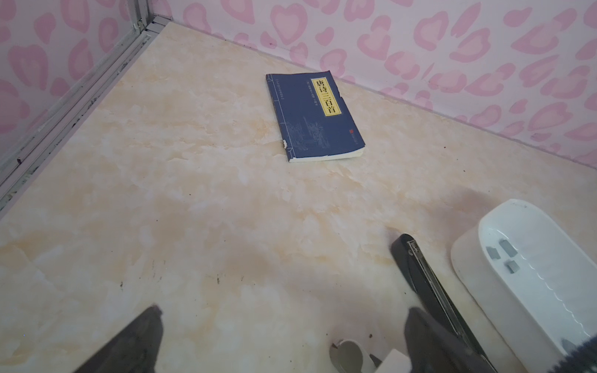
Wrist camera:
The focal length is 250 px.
### Is the point at (514, 128) nearer the camera than the point at (440, 18), or is it the reverse?
[A] the point at (440, 18) [B] the point at (514, 128)
[A]

### Pick the farther one: the point at (213, 92) or the point at (264, 58).
[A] the point at (213, 92) [B] the point at (264, 58)
[B]

### the point at (113, 269) further than 10 centimetres from cam
[A] Yes [B] No
[A]

### In this picture, how far from the camera is the point at (204, 128)?
[A] 36.8 centimetres [B] 10.3 centimetres [C] 19.4 centimetres [D] 69.7 centimetres
[A]

### Taking depth into account, what's the distance between the point at (264, 58) and the point at (204, 128)?
[A] 11.2 centimetres [B] 5.8 centimetres [C] 21.7 centimetres
[C]

### Kindly provide the distance between the point at (213, 92) and the point at (514, 128).
[A] 226.2 centimetres [B] 125.1 centimetres [C] 409.1 centimetres [D] 69.2 centimetres
[D]

